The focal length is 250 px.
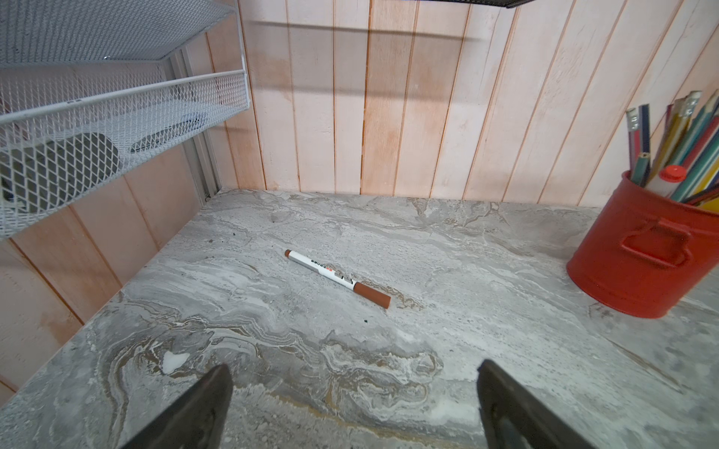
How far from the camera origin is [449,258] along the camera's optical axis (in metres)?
0.324

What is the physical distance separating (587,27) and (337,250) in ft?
1.496

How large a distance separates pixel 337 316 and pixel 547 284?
0.247 m

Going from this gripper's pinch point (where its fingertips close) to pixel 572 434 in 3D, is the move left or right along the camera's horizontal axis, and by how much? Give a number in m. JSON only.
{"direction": "right", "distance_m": 0.054}

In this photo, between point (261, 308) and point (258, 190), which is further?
point (258, 190)

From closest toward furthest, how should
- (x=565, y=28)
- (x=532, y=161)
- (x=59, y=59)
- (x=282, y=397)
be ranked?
(x=282, y=397) < (x=59, y=59) < (x=565, y=28) < (x=532, y=161)

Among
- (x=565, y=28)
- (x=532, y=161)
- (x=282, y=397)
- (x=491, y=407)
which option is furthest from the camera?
(x=532, y=161)

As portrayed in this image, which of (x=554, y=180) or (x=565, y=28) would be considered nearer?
(x=565, y=28)

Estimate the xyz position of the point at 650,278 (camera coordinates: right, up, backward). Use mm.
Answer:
(278, -43, -235)

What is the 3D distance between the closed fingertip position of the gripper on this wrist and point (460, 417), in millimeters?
142

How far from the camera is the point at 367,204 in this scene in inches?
16.70

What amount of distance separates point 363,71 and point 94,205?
0.382 meters

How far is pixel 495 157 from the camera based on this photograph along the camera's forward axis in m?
0.443

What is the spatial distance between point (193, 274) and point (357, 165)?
0.291m

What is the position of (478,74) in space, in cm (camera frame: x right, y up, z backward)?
(19.0, 22.0, -38.1)

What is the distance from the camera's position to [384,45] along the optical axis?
363mm

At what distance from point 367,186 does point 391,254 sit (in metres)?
0.173

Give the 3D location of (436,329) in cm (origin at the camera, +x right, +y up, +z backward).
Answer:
(8.0, -9.0, -24.2)

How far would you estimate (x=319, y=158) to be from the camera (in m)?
0.441

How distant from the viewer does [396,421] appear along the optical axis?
0.181 m

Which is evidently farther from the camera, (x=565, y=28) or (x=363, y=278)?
(x=565, y=28)

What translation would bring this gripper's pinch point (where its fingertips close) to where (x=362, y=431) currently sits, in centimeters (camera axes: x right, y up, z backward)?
(0.7, -8.2, -8.0)

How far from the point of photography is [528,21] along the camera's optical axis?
351 millimetres

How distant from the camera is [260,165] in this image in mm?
448

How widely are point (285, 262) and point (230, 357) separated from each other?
0.116 metres

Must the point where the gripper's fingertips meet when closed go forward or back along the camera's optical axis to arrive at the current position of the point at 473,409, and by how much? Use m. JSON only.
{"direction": "forward", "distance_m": 0.093}

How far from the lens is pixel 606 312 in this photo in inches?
10.38
